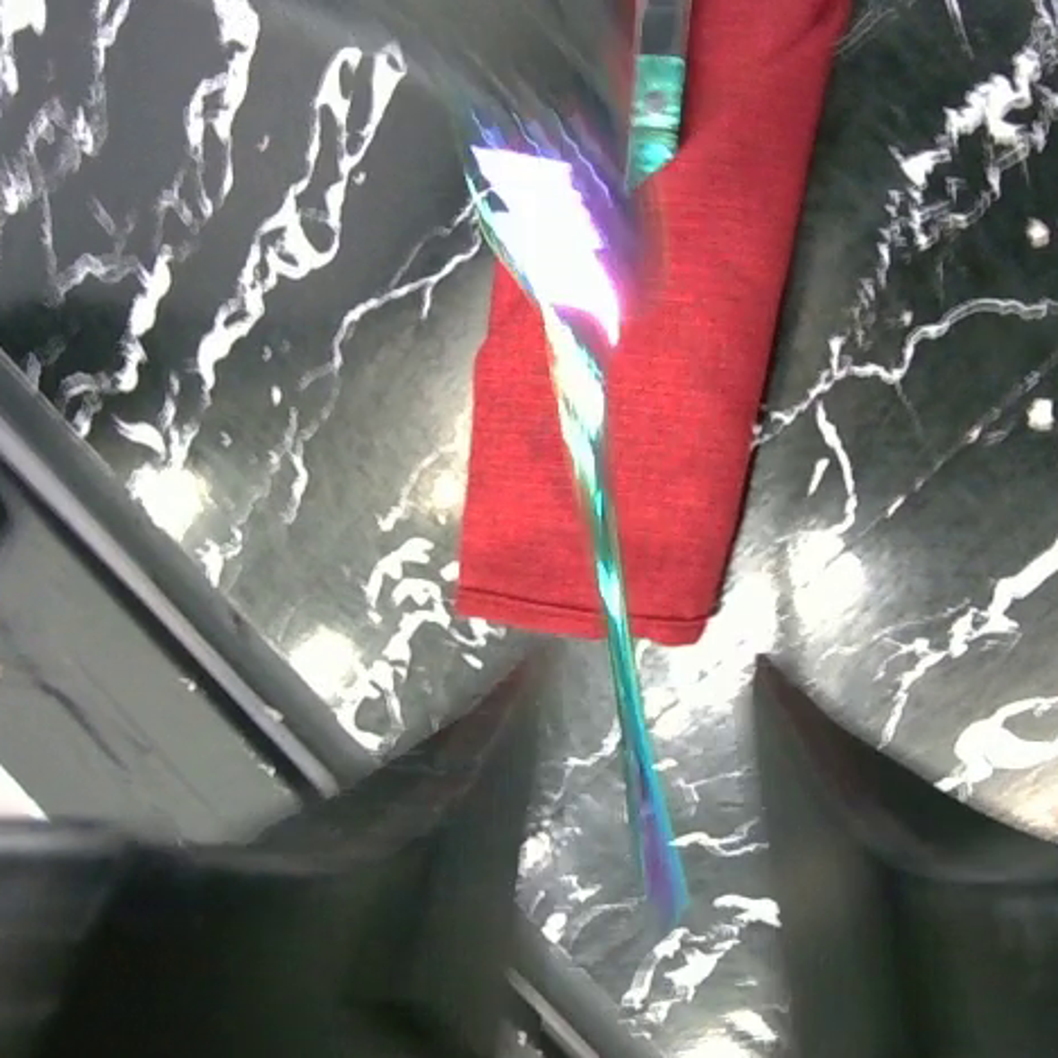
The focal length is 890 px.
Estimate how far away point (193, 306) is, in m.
0.325
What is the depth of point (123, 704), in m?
0.380
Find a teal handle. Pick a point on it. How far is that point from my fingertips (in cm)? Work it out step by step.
Where the fingertips would meet: at (642, 667), depth ~ 14.9 cm
Teal handle: at (656, 111), depth ~ 24.0 cm
Forward = object depth - fingertip depth = 24.0 - 14.9 = 9.1 cm
Right of the fingertips ~ 0.3 cm
Down from the fingertips ~ -13.9 cm
Distance = sqrt(forward**2 + right**2 + down**2) = sqrt(9.1**2 + 0.3**2 + (-13.9)**2) = 16.6 cm
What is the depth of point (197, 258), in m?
0.320
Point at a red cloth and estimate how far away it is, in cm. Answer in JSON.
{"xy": [686, 371], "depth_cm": 25.1}
